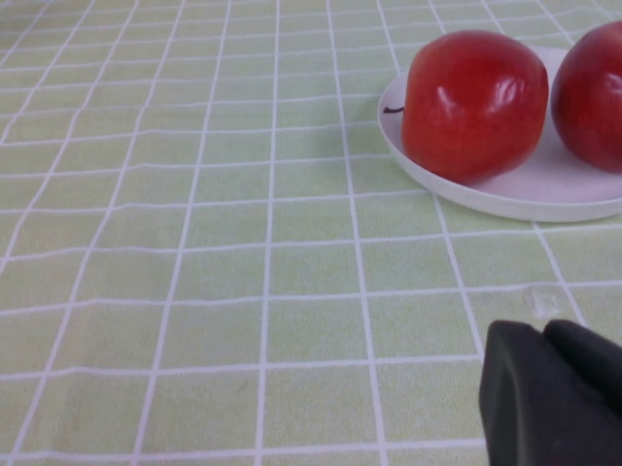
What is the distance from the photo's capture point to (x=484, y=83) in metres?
0.290

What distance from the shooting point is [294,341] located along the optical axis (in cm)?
27.2

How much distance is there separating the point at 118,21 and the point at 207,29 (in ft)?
0.314

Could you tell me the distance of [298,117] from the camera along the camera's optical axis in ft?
1.367

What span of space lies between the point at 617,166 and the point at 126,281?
277 mm

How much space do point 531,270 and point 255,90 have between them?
25.3 centimetres

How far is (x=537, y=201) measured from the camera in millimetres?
332

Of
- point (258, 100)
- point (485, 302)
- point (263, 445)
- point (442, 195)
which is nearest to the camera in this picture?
point (263, 445)

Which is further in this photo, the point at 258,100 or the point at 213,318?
the point at 258,100

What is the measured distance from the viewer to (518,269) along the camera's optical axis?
0.971 feet

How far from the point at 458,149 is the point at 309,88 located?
6.91 inches

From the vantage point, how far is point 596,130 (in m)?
0.320

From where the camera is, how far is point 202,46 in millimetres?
515

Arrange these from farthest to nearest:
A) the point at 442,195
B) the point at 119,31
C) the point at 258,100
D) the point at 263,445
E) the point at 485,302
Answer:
the point at 119,31 → the point at 258,100 → the point at 442,195 → the point at 485,302 → the point at 263,445

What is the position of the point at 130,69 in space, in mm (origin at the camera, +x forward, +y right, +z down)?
(491, -146, -143)

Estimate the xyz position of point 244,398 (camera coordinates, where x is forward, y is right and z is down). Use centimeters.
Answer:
(25.1, -2.7, 6.8)

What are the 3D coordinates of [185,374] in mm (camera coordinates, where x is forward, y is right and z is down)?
(262, -54, 60)

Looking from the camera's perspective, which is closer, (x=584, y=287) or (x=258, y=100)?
(x=584, y=287)

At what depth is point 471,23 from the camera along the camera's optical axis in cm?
51.5

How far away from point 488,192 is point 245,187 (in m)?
0.144

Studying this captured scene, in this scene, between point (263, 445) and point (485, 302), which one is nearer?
point (263, 445)

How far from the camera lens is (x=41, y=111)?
17.58 inches

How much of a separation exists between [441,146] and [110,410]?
0.203 metres
